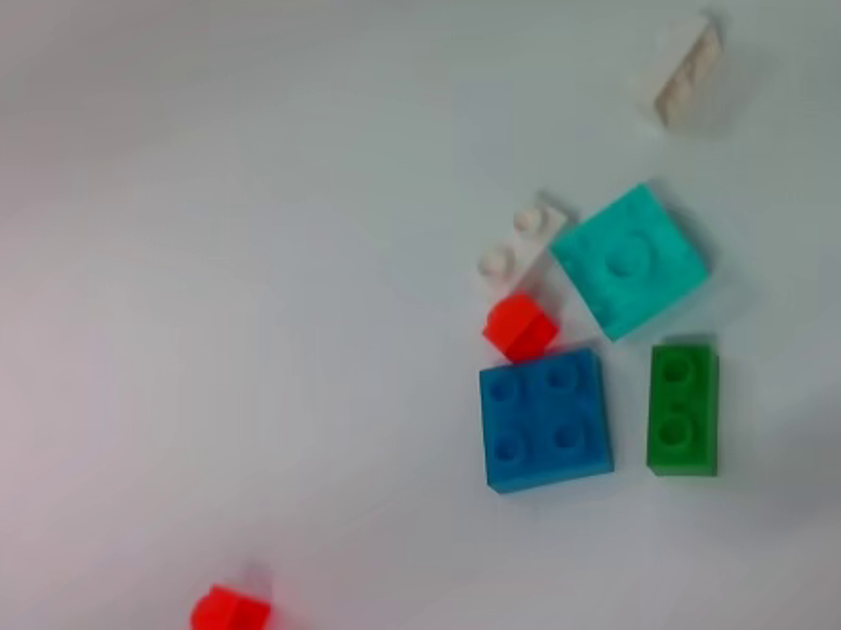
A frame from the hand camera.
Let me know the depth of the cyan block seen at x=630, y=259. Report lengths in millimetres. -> 308
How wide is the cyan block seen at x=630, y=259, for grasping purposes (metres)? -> 0.033
